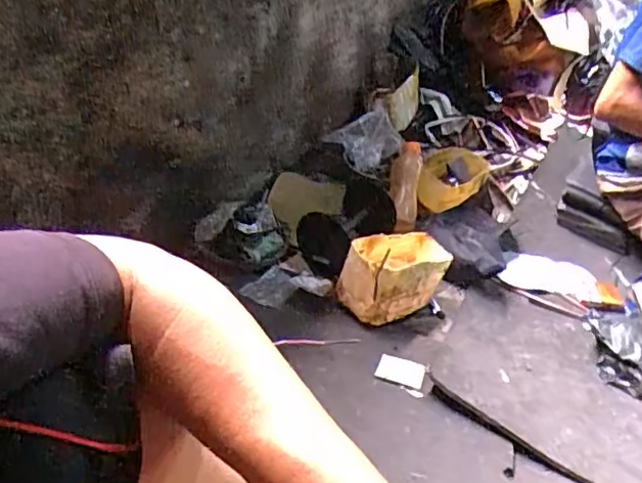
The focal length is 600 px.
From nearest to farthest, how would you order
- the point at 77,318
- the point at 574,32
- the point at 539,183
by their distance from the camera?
the point at 77,318 → the point at 539,183 → the point at 574,32

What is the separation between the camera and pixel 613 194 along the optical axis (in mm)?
1300

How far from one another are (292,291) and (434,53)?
37.84 inches

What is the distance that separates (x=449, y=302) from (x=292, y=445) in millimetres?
871

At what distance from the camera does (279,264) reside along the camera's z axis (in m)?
1.08

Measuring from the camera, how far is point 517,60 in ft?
5.79

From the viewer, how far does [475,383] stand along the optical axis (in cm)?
91.5

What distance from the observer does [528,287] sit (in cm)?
118.4

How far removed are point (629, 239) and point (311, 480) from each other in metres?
1.23

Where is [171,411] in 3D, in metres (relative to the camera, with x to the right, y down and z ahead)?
(-0.077, 0.088, 0.307)

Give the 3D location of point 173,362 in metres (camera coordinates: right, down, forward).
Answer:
(-0.075, 0.062, 0.304)

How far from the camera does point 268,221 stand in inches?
42.84

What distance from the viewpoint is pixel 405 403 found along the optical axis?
2.878ft

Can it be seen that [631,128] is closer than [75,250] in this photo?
No

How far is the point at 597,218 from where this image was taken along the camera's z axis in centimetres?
134.3

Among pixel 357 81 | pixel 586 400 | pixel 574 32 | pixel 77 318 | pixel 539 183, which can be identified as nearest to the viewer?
pixel 77 318

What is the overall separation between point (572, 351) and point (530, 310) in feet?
0.35

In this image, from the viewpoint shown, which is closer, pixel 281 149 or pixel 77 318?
pixel 77 318

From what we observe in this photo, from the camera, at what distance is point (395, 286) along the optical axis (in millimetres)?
941

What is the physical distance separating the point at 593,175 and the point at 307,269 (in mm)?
721

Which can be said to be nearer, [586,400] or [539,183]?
[586,400]

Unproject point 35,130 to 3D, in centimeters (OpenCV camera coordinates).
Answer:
(-38.3, -14.9, 79.8)

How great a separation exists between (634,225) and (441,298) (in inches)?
19.56
